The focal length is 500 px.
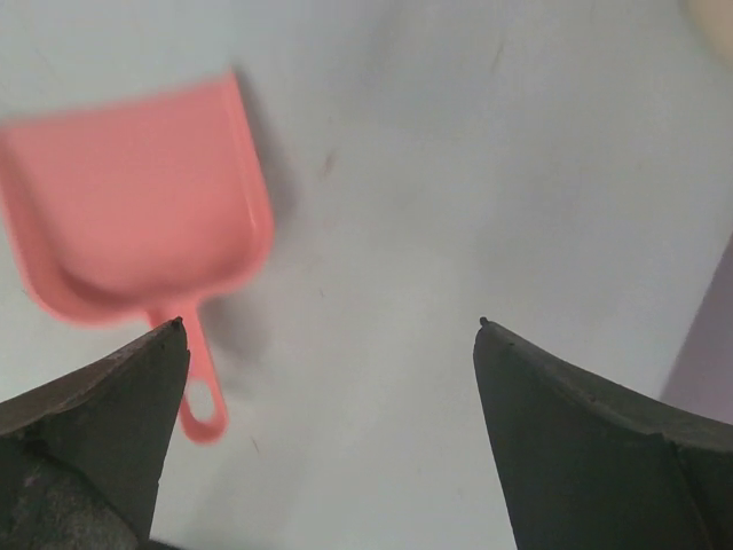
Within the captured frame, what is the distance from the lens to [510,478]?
0.119 meters

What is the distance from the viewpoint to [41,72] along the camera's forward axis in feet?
0.872

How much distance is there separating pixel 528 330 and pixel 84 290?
0.297 meters

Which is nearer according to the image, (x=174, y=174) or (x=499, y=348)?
(x=499, y=348)

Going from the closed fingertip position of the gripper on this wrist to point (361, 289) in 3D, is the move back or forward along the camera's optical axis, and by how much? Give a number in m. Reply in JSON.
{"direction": "forward", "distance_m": 0.179}

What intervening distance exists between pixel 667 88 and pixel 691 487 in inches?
15.90

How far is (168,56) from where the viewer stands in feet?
0.930

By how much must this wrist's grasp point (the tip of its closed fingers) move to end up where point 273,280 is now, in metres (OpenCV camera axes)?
(-0.049, -0.014, 0.162)

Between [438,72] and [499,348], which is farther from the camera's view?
[438,72]

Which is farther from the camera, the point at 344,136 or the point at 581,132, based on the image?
the point at 581,132

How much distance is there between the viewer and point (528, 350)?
0.121 m

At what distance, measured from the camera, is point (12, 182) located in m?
0.266

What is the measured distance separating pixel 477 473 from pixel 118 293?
0.275 meters

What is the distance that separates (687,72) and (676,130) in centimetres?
4.3

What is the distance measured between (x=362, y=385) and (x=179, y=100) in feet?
0.702

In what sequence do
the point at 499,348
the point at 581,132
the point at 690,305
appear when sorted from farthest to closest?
the point at 690,305 → the point at 581,132 → the point at 499,348

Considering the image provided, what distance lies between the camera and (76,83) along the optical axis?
27.1cm

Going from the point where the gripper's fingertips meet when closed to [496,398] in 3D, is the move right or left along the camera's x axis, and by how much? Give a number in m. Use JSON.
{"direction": "right", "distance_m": 0.044}

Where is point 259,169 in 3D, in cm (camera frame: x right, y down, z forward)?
(-6.6, -6.5, 30.0)

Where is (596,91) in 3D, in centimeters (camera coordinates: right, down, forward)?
(16.5, -13.2, 36.4)

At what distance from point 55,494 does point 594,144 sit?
385 mm

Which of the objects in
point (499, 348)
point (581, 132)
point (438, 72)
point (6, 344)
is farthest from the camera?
point (581, 132)

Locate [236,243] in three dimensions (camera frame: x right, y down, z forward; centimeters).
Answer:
(-8.1, -2.0, 30.3)

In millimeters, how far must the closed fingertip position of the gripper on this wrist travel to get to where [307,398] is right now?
188

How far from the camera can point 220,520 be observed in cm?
31.4

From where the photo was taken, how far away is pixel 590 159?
0.367m

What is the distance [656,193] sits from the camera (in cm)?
38.5
